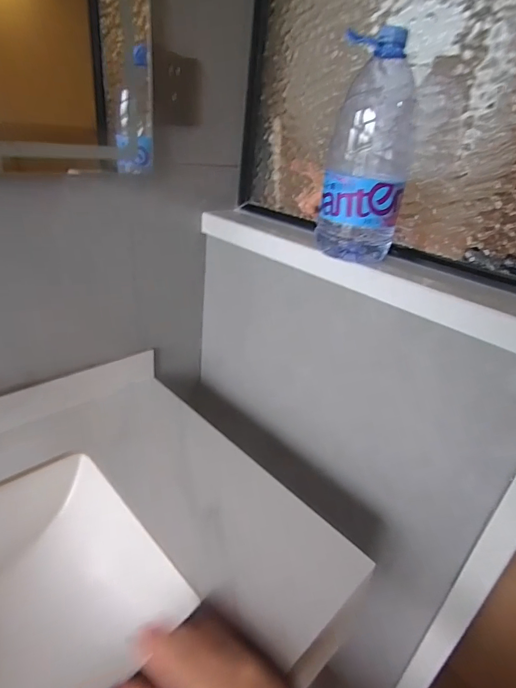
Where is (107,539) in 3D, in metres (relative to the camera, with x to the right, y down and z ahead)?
(-0.190, 0.247, 0.503)

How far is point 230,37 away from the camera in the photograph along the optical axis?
0.613 metres

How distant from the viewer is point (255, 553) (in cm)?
48.1

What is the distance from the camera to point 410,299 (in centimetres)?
46.7

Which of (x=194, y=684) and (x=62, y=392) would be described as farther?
(x=62, y=392)

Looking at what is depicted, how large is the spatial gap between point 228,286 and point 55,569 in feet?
1.643

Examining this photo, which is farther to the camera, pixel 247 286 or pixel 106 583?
pixel 247 286

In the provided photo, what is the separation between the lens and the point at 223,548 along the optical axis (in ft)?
1.588

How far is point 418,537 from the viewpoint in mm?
568

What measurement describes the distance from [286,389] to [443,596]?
37.4 cm

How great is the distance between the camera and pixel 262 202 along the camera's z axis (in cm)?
72.4

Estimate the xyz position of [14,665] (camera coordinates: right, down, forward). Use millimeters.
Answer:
(-278, 367, 456)

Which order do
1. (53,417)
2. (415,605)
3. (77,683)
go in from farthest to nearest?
(53,417) > (415,605) > (77,683)

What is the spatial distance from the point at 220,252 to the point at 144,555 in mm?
493

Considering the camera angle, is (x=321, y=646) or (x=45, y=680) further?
(x=321, y=646)

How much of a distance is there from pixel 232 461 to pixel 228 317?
285 mm

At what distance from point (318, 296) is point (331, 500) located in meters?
0.351

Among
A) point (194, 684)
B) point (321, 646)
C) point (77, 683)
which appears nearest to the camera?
point (194, 684)

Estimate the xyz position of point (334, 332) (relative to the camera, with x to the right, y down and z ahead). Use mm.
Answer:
(117, -17, 610)

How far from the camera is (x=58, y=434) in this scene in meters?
0.660

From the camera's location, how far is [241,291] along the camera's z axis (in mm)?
725

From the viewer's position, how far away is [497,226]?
47.2 cm
